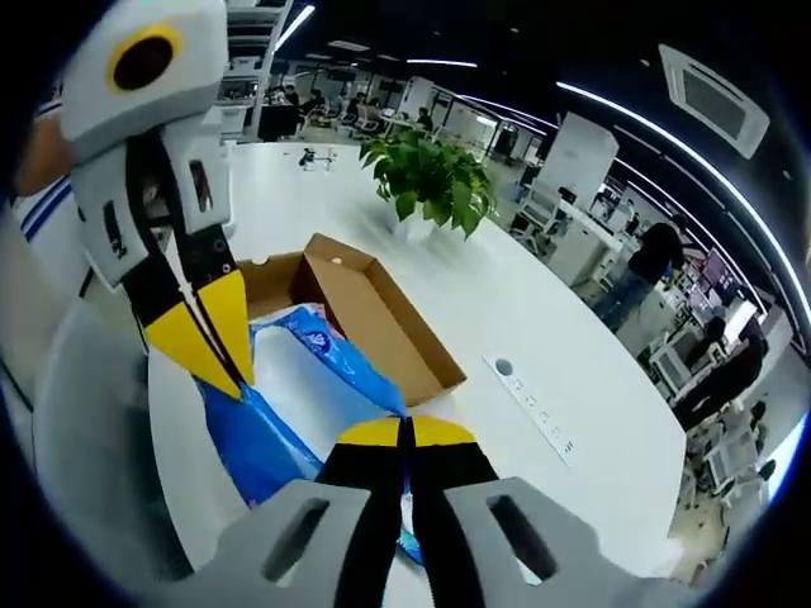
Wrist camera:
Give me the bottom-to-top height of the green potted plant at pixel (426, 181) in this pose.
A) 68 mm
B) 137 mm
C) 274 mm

C

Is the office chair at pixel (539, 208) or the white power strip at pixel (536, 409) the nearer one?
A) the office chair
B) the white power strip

B

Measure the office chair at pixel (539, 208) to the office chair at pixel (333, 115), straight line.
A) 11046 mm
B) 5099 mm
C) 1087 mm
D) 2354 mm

B

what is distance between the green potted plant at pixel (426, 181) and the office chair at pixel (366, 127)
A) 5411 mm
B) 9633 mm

A

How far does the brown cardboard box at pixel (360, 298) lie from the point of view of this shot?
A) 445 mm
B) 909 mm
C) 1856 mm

A

